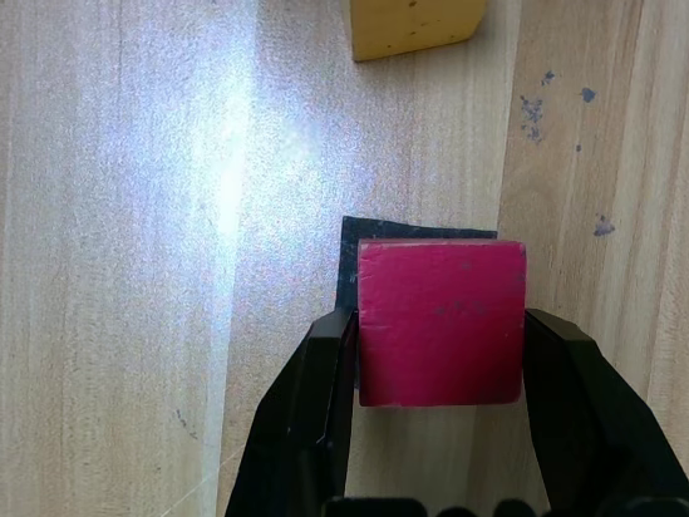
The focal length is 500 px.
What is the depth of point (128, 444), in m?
0.15
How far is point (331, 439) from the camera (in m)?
0.08
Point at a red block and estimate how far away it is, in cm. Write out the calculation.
Location: (441, 321)
Edge pixels: (441, 240), (441, 404)
Span in pixels = 404 - 240 = 164 px
Actual span ~ 3.9 cm
Distance = focal length * actual span / span in pixels = 500 * 3.9 / 164 = 11.9 cm
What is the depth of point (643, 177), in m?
0.16
